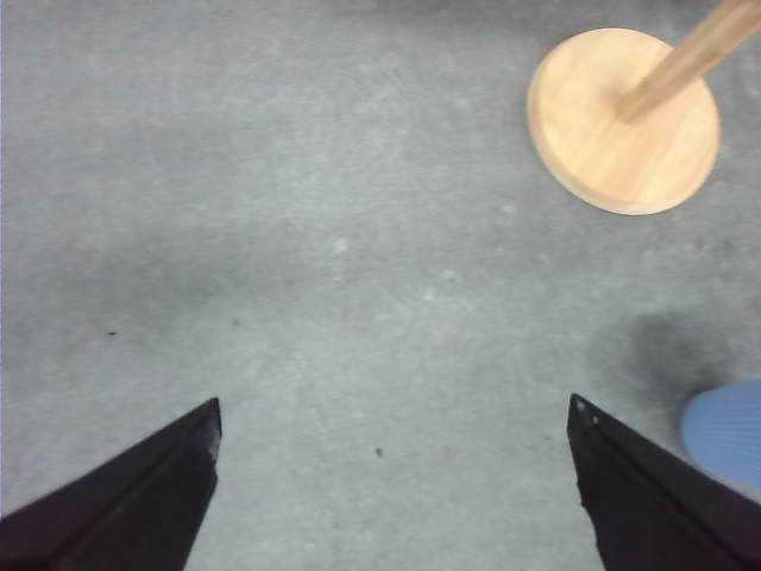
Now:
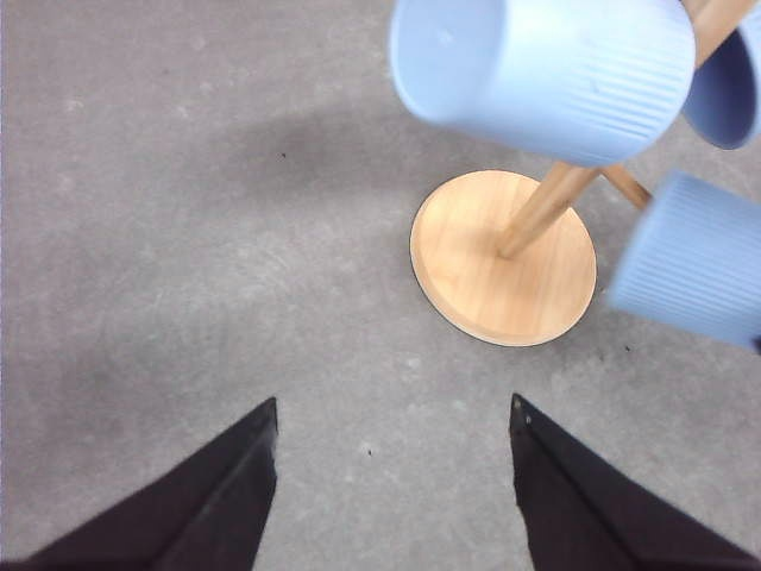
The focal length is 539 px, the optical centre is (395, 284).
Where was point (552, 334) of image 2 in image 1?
[651, 208]
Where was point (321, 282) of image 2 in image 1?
[434, 113]
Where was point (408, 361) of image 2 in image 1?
[504, 206]
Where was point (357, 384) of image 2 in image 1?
[451, 217]
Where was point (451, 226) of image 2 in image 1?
[577, 81]
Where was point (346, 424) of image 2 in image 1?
[435, 250]
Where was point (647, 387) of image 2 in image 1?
[738, 284]
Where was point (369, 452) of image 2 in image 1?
[451, 280]
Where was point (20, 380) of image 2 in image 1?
[150, 142]
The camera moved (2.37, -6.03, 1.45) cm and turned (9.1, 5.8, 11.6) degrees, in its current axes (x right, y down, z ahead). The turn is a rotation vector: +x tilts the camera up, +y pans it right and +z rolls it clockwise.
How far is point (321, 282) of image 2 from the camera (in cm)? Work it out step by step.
Match in image 1: (434, 113)
Lens distortion: small
Without the rotation = (434, 113) rotated by (-9.1, -5.8, -11.6) degrees = (354, 204)
Disparity in y = 204 - 282 = -78 px
Pixels from centre = 204 - 284 = -80 px
Depth = (focal length * move down - pixels from centre * move ahead) / disparity = (539 * (-6.03) - (-80) * 1.45) / (-78) = (-3250.17 - (-116)) / (-78) = -3134.17 / (-78) = 40.2 cm
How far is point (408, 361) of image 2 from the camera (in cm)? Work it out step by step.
Match in image 1: (504, 206)
Lens distortion: small
Without the rotation = (504, 206) rotated by (-9.1, -5.8, -11.6) degrees = (439, 278)
Disparity in y = 278 - 361 = -83 px
Pixels from centre = 278 - 284 = -6 px
Depth = (focal length * move down - pixels from centre * move ahead) / disparity = (539 * (-6.03) - (-6) * 1.45) / (-83) = (-3250.17 - (-8.7)) / (-83) = -3241.47 / (-83) = 39.1 cm
